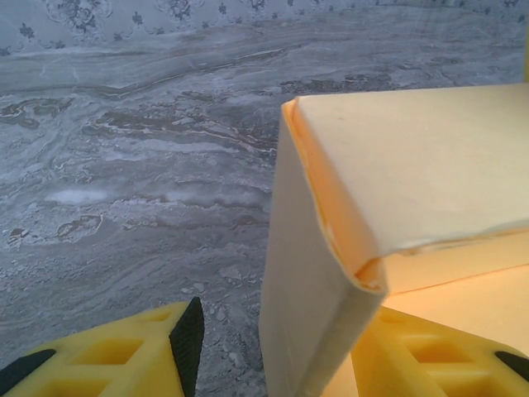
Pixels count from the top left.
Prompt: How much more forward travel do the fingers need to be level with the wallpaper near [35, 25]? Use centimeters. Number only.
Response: 31.2

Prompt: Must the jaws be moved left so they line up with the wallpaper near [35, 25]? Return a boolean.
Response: true

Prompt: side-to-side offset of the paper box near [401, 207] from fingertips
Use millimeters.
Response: right: 19

